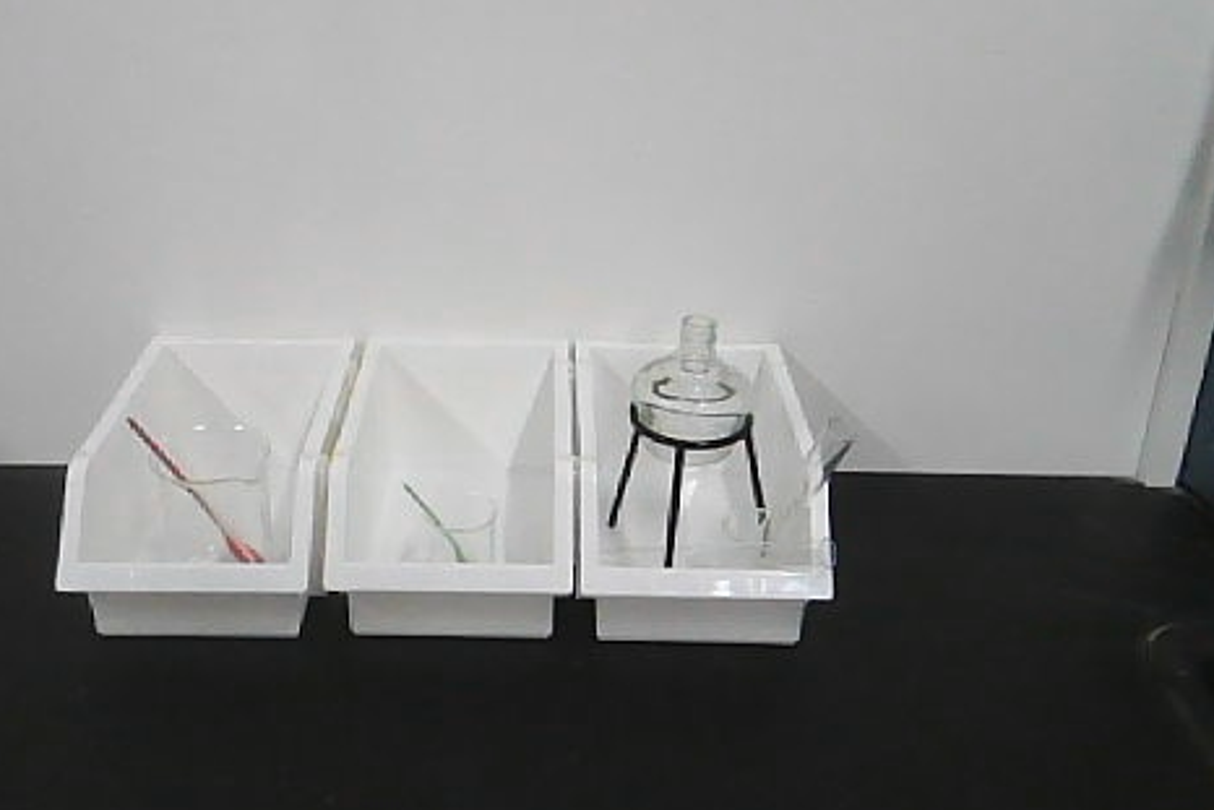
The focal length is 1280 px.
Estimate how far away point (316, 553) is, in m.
0.796
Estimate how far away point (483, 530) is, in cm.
91.9
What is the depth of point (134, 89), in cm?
90.1
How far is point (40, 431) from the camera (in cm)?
101.6
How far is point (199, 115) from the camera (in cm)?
90.1
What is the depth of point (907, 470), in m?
1.004
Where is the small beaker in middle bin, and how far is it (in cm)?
(444, 537), 89.9 cm
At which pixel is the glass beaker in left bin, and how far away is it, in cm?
(227, 464), 98.5 cm
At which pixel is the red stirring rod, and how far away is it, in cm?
(139, 428), 85.7 cm
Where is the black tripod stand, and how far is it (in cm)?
(621, 488), 98.5 cm
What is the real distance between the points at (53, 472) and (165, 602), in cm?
26.8
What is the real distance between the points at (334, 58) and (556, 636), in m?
0.419
